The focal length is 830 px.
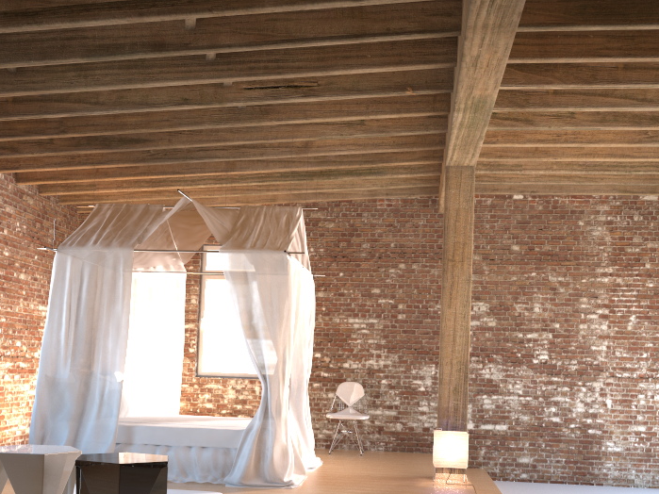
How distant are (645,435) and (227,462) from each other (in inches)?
227

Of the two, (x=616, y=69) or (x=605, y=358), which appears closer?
(x=616, y=69)

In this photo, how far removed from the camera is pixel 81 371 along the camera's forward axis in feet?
24.8

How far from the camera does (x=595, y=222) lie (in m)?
10.8

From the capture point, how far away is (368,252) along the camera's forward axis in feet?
36.3

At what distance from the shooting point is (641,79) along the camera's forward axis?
22.4 ft

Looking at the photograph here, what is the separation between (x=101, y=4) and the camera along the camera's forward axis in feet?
18.0

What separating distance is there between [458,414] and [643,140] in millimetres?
3282

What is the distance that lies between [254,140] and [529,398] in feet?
16.4

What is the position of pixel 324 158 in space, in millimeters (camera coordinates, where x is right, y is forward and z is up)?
(-60, 9419, 970)

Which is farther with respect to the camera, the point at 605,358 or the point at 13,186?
the point at 605,358

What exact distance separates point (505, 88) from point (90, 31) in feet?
10.7

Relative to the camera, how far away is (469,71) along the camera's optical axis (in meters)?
5.84

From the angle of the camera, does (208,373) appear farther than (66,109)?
Yes

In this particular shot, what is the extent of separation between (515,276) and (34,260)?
6061 millimetres

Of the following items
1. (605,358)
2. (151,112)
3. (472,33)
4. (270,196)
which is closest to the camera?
(472,33)

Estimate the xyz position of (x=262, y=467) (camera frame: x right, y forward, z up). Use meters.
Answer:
(-0.58, 7.18, -1.94)

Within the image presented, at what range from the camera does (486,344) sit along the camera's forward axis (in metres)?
10.7

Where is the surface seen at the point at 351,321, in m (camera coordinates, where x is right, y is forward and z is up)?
(0.29, 10.94, -0.99)

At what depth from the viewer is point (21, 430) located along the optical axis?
9.75 metres

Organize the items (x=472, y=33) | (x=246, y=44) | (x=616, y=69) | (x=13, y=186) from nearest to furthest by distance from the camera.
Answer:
(x=472, y=33) → (x=246, y=44) → (x=616, y=69) → (x=13, y=186)

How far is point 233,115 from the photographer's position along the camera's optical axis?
305 inches

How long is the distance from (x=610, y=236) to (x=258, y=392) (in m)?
4.97
